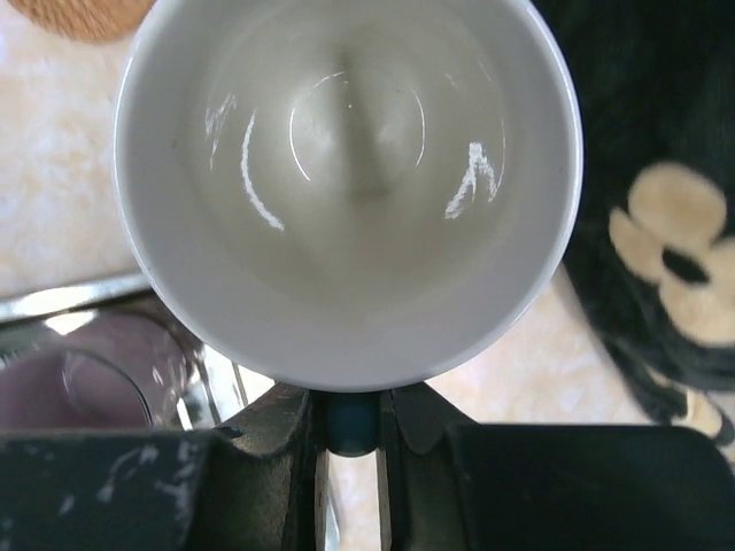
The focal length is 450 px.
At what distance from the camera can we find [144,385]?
0.750 feet

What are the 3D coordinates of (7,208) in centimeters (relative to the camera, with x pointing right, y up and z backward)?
(-22.5, 4.4, -27.8)

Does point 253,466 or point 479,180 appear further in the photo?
point 479,180

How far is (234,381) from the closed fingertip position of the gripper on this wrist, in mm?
198

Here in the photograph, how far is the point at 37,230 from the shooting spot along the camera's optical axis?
28.2cm

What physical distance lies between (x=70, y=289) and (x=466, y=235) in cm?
27.7

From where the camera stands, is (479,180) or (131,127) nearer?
(131,127)

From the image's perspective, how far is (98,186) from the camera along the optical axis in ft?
0.929

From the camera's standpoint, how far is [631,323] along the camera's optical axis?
0.297 meters

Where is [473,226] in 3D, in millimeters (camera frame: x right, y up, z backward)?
(26, 13, -109)

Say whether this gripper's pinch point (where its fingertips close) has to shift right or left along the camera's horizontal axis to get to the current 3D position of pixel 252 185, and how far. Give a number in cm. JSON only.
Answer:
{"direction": "left", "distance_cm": 2.7}

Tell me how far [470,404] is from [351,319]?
27.2 centimetres

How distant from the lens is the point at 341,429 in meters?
0.107

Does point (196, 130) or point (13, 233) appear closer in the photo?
point (196, 130)

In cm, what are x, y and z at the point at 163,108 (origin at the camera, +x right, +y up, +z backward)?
(-4.0, 3.3, -8.7)

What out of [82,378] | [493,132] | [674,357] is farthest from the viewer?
[82,378]

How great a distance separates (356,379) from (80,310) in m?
0.270

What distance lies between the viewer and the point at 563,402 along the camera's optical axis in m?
0.361

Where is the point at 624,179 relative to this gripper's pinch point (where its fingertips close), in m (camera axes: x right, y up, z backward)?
(0.138, 0.072, -0.085)

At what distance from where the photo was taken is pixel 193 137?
98 millimetres

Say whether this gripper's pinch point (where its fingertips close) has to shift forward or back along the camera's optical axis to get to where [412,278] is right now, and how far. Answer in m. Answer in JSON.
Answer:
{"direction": "back", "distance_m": 0.037}

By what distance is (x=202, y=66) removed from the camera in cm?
9.1

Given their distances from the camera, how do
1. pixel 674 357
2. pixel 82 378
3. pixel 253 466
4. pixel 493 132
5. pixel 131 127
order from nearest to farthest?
pixel 253 466 → pixel 131 127 → pixel 493 132 → pixel 674 357 → pixel 82 378

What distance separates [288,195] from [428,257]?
0.045 meters

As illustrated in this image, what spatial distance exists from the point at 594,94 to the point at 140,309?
301 mm

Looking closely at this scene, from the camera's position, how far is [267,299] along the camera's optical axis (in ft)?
0.341

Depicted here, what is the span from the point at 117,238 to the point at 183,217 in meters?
0.231
